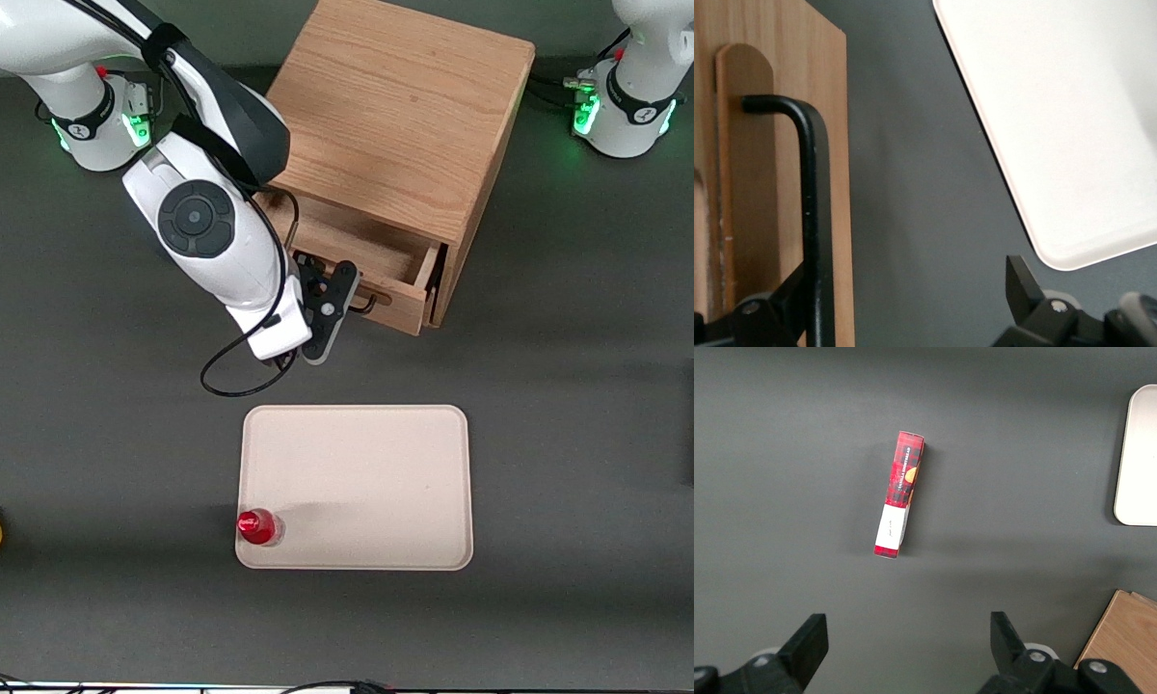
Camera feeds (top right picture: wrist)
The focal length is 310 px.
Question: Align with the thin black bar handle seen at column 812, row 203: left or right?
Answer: left

